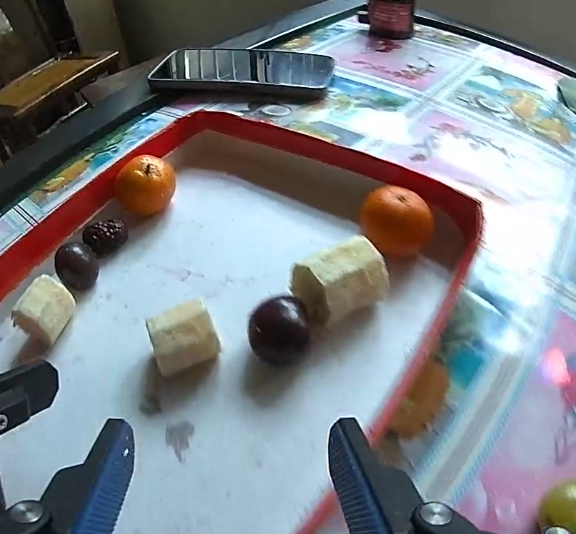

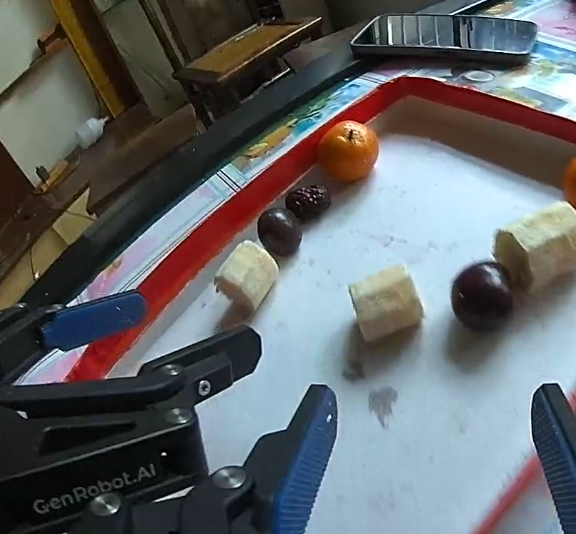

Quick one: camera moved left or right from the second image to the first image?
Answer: Right.
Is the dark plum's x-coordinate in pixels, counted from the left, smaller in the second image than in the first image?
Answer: No.
